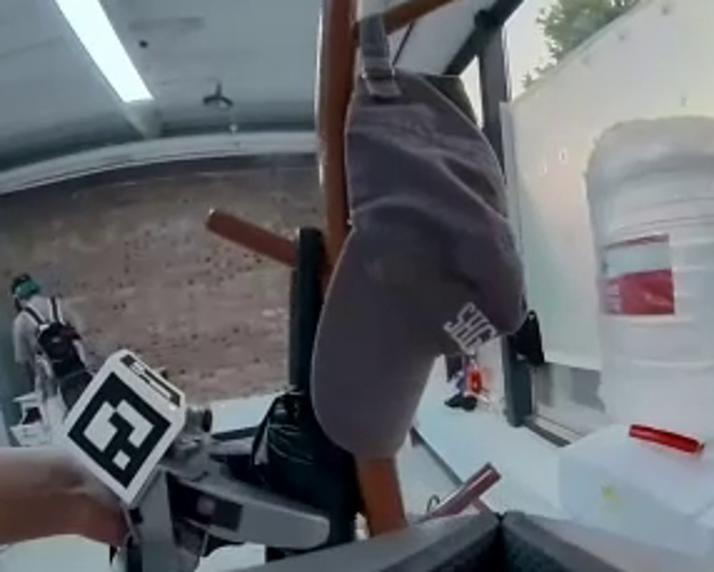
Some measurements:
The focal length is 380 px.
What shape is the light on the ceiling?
It is a long, straight strip.

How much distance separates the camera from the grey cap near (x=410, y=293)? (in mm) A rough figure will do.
209mm

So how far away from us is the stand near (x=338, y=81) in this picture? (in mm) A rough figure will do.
262mm

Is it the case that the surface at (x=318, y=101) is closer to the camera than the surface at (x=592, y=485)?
yes

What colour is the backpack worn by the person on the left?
Black

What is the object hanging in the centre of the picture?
A cap

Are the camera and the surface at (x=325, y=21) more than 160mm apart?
yes

